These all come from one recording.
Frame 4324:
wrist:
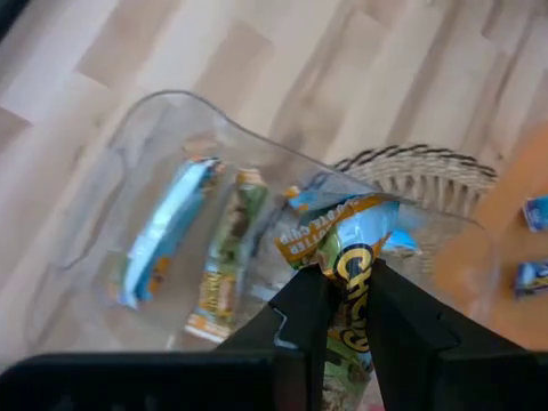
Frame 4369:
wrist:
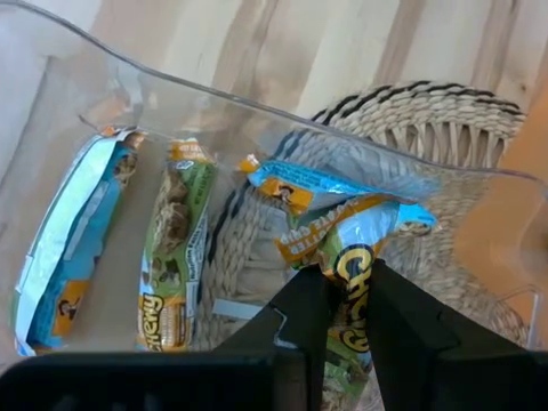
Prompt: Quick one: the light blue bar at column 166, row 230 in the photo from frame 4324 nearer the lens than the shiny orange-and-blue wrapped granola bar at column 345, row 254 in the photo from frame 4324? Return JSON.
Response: {"answer": false}

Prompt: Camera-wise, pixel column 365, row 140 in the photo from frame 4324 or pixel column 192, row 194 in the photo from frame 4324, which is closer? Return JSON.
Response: {"answer": "pixel column 192, row 194 in the photo from frame 4324"}

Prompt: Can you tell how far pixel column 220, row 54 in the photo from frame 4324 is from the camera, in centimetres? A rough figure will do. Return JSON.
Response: {"answer_cm": 33}

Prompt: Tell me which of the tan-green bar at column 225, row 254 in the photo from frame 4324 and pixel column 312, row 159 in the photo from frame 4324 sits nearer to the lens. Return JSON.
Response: {"answer": "tan-green bar at column 225, row 254 in the photo from frame 4324"}

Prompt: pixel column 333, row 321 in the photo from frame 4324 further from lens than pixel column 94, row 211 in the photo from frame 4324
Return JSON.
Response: {"answer": false}

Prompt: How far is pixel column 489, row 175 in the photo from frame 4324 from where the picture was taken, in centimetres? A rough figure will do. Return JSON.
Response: {"answer_cm": 36}

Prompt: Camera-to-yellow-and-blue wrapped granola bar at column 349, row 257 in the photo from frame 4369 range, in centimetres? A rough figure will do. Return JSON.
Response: {"answer_cm": 9}

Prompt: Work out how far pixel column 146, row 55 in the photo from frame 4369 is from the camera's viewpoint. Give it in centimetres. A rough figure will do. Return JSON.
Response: {"answer_cm": 23}

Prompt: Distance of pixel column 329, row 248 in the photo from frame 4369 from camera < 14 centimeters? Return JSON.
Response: {"answer": true}

